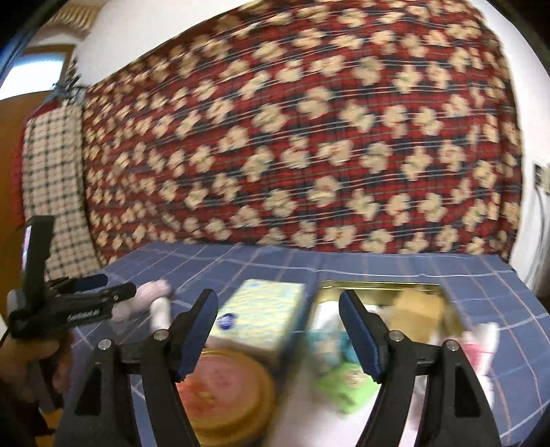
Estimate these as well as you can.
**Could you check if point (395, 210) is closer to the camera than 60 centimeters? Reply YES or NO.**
YES

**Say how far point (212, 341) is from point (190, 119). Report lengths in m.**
Roughly 0.539 meters in a straight line.

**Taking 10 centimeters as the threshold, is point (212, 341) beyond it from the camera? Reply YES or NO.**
YES

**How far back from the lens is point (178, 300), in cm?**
Depth: 35.8 centimeters.

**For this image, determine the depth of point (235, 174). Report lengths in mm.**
It's about 500 millimeters away.

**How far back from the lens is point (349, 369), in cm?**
Depth: 17.2 centimeters.

